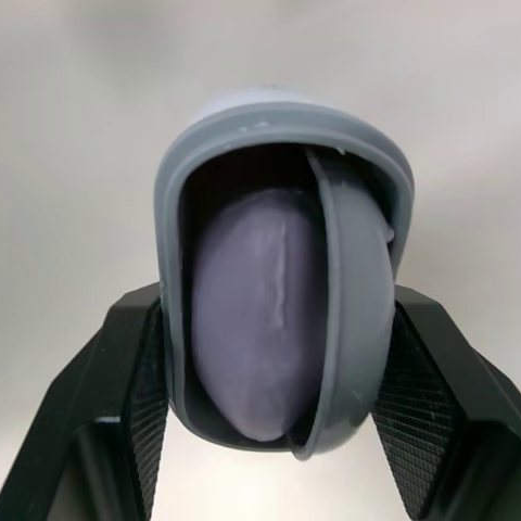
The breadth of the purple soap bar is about 21 mm.
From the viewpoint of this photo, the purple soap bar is 60 mm away.
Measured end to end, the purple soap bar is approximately 39 mm.
